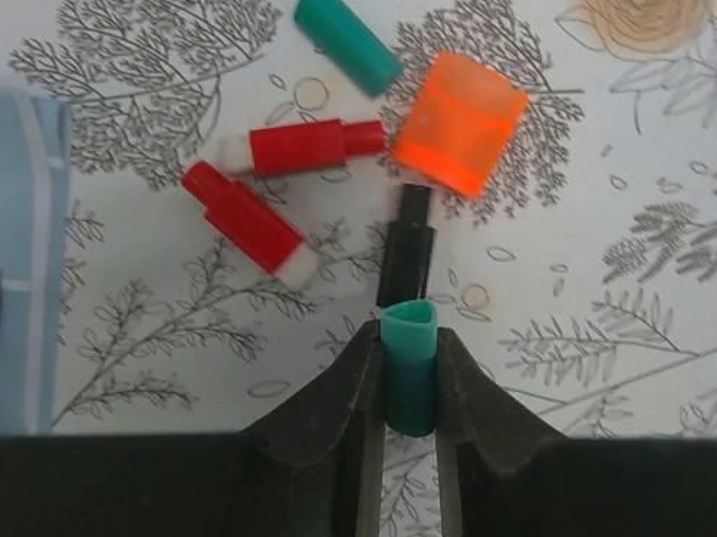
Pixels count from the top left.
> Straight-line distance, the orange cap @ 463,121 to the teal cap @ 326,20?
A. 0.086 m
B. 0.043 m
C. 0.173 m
B
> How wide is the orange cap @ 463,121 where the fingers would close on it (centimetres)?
2.5 cm
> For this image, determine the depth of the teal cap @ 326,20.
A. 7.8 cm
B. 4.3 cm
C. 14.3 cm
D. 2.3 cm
C
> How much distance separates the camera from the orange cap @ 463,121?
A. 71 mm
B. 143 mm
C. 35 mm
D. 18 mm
B
